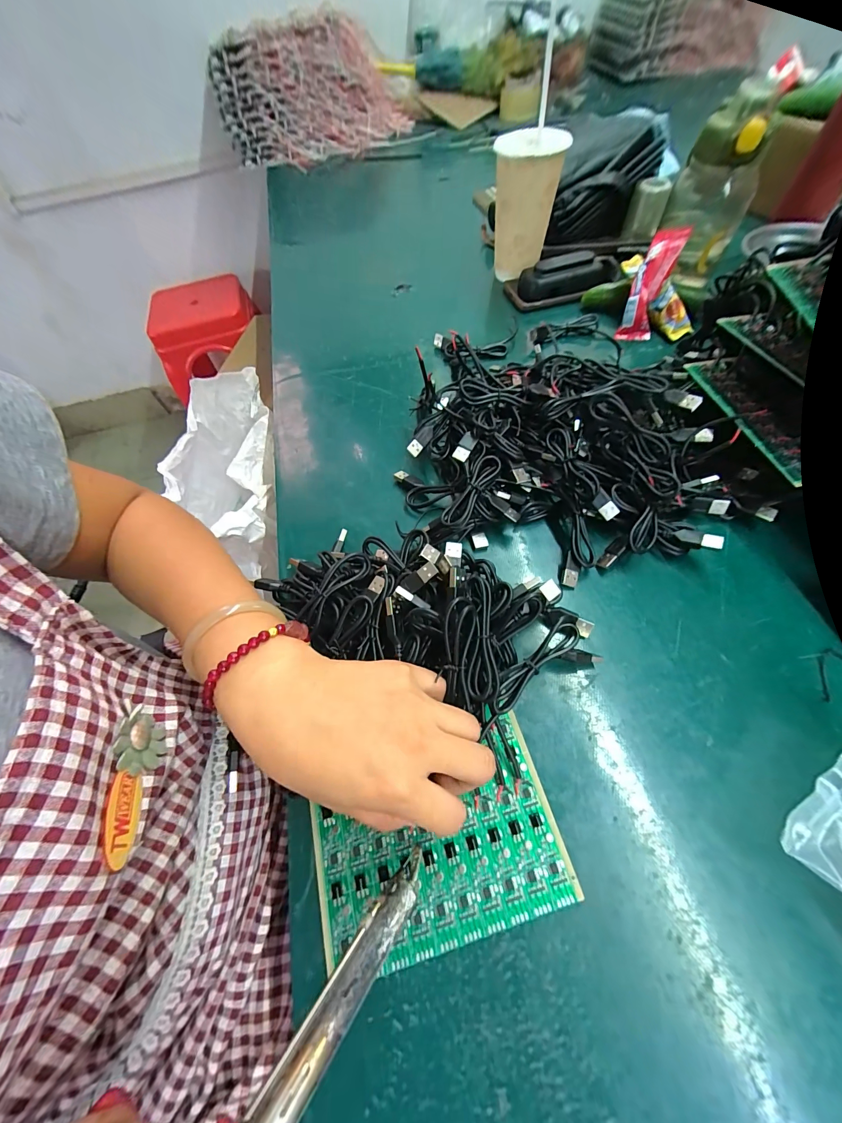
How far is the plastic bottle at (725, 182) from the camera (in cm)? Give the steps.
Edge pixels: (774, 83), (676, 280)
Actual span ≈ 25.9 cm
Span in pixels = √((774 - 676)² + (280 - 83)²) = 220 px
Focal length ≈ 360 px
Distance from the camera = focal length · actual span / span in pixels = 360 · 25.9 / 220 = 42.4 cm
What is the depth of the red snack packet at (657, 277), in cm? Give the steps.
Edge pixels: (673, 228), (629, 341)
Actual span ≈ 14.9 cm
Span in pixels = √((673 - 629)² + (341 - 228)²) = 121 px
Distance from the camera = focal length · actual span / span in pixels = 360 · 14.9 / 121 = 44.3 cm
